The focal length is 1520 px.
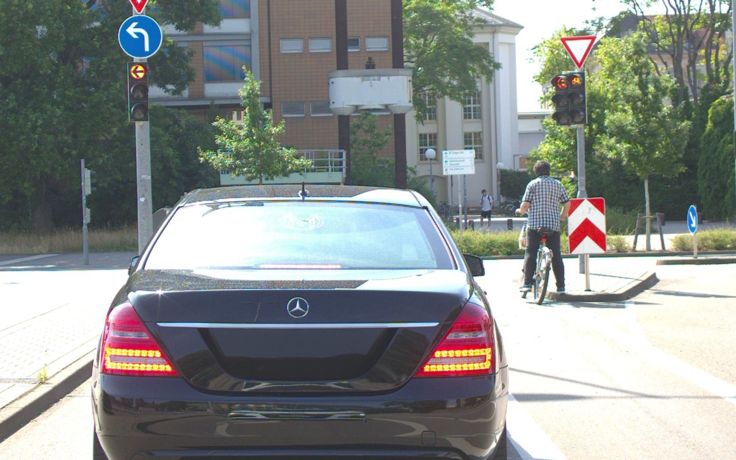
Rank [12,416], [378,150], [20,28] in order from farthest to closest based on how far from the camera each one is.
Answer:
[378,150], [20,28], [12,416]

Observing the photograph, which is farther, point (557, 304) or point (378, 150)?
point (378, 150)

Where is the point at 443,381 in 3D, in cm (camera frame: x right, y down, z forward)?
(30, 59, 605)

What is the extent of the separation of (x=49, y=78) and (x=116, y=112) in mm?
3281

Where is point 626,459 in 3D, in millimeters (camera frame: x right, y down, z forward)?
(1466, 1295, 8692)

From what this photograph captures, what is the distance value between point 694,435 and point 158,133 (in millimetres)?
53066

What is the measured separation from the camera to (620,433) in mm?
9593

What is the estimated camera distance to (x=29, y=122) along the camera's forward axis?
190 feet

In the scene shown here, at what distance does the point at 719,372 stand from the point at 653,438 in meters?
3.57

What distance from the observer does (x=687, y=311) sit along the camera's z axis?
18.7 metres

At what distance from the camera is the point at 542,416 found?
10.4m

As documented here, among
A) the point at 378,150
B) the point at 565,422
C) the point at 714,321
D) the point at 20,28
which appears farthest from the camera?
the point at 378,150

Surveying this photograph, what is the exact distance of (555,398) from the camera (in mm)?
11198

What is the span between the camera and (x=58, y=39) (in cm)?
5852

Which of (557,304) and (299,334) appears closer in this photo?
(299,334)

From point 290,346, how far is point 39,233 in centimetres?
5918

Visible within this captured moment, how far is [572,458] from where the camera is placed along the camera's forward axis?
28.5ft

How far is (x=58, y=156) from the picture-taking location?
58321 millimetres

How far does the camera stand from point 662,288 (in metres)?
23.0

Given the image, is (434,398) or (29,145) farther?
(29,145)

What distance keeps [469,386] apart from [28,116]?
54.1 meters

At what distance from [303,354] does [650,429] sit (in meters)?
4.40

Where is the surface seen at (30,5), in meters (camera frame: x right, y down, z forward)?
(-12.75, -8.43, 57.21)
